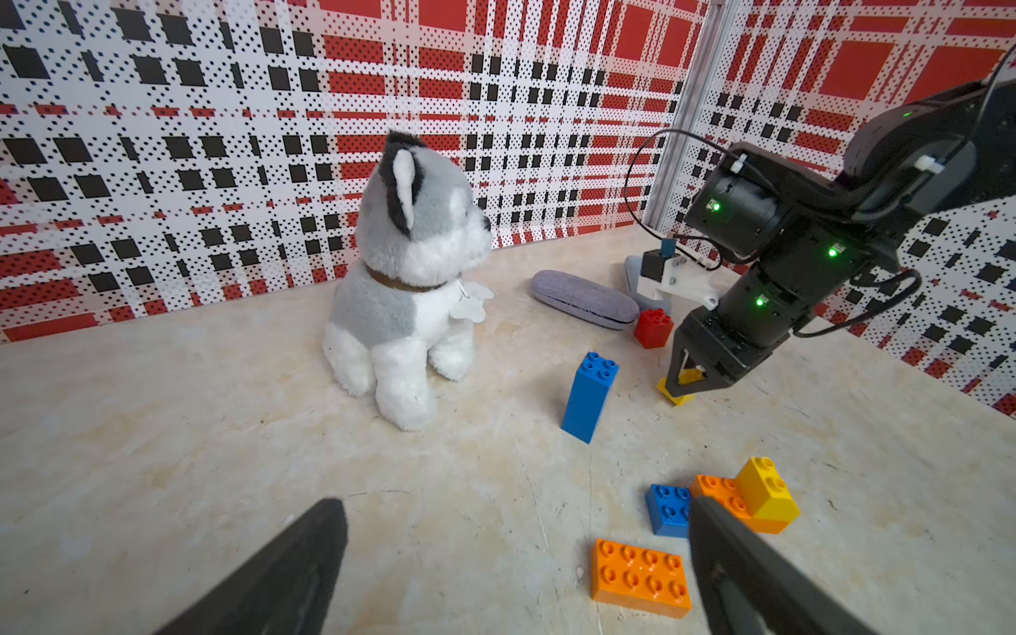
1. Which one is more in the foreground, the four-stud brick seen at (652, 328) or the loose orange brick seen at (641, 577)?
The loose orange brick.
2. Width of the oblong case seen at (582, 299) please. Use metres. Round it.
Roughly 0.05 m.
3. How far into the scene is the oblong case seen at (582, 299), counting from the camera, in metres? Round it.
Roughly 0.50 m.
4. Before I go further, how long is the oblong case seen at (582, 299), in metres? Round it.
Roughly 0.16 m.
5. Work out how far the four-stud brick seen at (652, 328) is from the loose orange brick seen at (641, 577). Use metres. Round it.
Roughly 0.28 m.
